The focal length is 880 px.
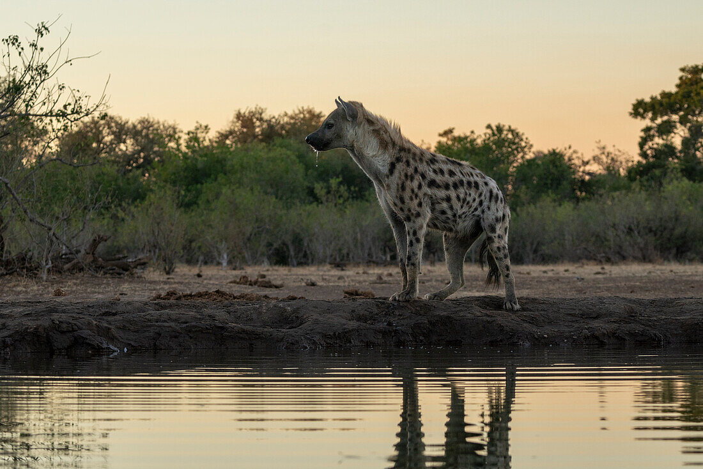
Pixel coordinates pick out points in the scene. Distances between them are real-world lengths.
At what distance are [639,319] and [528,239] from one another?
2893 cm

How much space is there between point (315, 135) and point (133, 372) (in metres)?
3.70

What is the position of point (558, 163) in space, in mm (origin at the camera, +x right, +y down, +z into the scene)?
(12535, -4307, 53188)

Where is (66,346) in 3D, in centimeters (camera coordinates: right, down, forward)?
(-301, 118, 927)

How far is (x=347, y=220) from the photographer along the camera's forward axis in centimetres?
3634

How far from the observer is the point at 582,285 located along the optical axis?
21.0 meters

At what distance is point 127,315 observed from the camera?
32.6 feet

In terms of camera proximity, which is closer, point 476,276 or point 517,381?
point 517,381

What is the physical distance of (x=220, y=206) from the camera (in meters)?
35.2

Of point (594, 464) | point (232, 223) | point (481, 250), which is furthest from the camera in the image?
point (232, 223)

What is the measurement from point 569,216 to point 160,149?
26.8m

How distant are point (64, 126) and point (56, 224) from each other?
2.34m

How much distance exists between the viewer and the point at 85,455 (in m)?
4.26

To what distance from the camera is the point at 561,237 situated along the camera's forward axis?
1519 inches

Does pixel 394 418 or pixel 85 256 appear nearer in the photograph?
pixel 394 418

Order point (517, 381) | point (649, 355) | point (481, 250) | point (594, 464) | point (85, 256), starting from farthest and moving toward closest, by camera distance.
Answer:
point (85, 256), point (481, 250), point (649, 355), point (517, 381), point (594, 464)

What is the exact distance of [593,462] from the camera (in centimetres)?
407

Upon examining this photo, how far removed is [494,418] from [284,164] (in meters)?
42.8

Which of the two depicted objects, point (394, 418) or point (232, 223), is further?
point (232, 223)

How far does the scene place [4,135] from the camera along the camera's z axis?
53.3 ft

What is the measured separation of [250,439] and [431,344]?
5517 millimetres

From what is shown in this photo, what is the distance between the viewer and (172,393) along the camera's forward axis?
643 centimetres

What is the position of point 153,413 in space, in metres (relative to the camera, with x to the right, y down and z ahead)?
(-1.25, 1.13, 5.53)
